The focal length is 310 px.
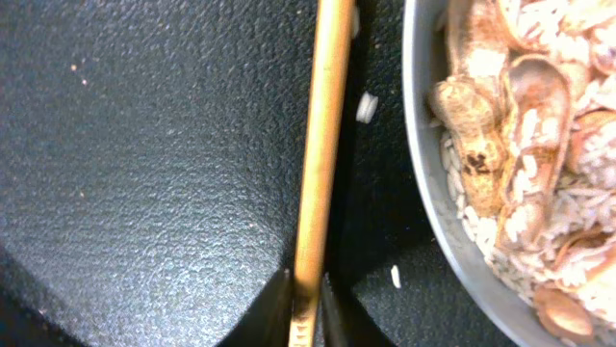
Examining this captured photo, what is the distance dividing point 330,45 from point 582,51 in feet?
0.163

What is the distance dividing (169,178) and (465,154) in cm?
7.7

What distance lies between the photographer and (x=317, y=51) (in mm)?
68

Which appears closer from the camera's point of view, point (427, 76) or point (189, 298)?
point (427, 76)

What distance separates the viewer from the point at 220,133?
0.084m

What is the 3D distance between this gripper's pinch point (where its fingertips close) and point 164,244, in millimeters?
45

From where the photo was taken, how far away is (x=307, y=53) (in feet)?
0.246

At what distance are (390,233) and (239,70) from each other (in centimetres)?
6.0

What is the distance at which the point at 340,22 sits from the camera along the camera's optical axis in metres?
0.065

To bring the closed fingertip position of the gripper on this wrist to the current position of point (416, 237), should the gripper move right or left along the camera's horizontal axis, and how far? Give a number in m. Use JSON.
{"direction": "right", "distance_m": 0.032}

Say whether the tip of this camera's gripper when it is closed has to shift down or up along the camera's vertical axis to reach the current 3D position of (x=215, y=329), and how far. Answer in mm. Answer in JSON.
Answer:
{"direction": "down", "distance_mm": 18}

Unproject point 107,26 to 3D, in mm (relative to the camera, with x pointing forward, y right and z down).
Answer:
(79, -50, -37)

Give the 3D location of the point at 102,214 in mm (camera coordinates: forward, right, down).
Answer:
(95, -62, 13)

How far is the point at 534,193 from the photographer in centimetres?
6.9

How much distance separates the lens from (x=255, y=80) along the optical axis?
3.13 inches

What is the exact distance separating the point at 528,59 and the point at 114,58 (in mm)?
97

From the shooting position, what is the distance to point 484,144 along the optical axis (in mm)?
67

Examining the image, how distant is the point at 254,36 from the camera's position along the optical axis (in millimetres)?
77

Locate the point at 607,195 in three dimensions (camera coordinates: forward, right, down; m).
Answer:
(0.068, 0.066, 0.005)

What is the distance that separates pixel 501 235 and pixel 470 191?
1.5cm

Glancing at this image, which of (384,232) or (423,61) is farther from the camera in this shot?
(384,232)

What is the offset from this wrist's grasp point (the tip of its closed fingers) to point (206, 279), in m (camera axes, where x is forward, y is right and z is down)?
(0.004, -0.031, -0.001)

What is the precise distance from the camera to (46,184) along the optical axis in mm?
93
